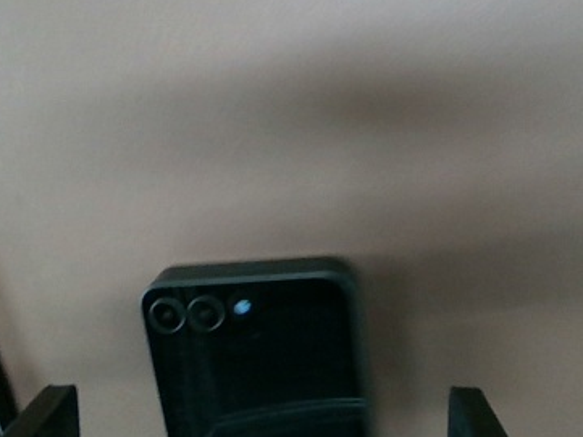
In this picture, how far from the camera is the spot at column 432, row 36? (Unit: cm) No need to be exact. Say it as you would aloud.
Eighteen centimetres.
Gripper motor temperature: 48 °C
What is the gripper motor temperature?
48 °C
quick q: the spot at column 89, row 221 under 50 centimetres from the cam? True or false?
True.
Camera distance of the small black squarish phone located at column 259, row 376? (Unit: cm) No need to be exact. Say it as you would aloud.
Twenty-two centimetres.
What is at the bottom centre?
A black phone
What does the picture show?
A black phone with two camera lenses lies on a plain beige surface, with dark gripper tips at the bottom edge.
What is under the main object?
A plain beige surface
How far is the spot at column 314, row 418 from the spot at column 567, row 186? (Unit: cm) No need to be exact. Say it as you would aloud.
Eleven centimetres.
